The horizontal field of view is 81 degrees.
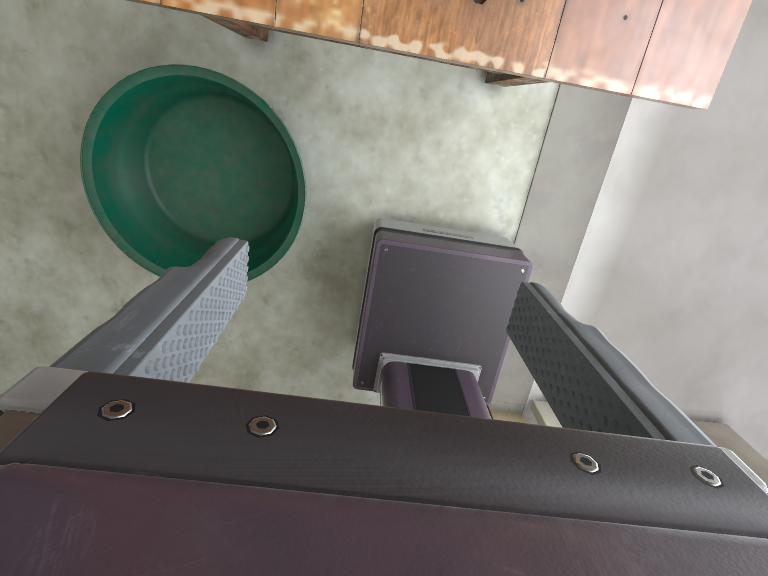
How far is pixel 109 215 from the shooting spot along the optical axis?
3.558ft

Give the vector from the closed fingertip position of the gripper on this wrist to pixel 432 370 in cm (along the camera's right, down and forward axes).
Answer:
(12.5, 21.3, 97.3)

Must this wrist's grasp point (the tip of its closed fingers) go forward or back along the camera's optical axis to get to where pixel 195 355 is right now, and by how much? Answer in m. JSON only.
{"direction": "back", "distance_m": 0.057}

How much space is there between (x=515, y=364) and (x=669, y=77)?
112.9 centimetres

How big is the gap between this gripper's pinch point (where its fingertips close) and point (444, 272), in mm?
926

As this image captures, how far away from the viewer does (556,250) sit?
52.51 inches

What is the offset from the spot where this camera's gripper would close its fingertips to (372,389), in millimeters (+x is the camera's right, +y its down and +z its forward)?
(-31, 277, 1040)

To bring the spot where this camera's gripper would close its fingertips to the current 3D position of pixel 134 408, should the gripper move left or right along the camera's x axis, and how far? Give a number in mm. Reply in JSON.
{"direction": "left", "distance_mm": 36}

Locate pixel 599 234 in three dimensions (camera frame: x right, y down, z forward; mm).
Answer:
(635, -158, 1322)

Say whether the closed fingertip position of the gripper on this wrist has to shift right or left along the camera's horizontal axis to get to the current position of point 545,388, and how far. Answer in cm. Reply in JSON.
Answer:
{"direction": "right", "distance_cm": 5.5}

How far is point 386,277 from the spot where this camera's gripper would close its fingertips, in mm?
915

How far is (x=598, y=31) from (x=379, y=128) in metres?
0.798

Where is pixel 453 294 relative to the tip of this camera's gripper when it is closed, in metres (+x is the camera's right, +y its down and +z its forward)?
(0.174, 0.016, 0.937)

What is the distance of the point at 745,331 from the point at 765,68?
795 mm

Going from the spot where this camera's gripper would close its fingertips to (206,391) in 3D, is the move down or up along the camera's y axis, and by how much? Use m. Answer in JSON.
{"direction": "down", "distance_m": 0.016}

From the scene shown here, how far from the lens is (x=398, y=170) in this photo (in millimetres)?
1239

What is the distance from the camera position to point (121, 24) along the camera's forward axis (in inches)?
42.82

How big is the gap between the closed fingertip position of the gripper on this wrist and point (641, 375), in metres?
0.097

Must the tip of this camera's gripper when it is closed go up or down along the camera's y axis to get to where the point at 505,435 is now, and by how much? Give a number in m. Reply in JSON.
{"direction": "down", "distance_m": 0.024}

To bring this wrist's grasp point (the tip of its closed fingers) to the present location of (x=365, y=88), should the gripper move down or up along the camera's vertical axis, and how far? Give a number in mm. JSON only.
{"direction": "up", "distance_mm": 514}
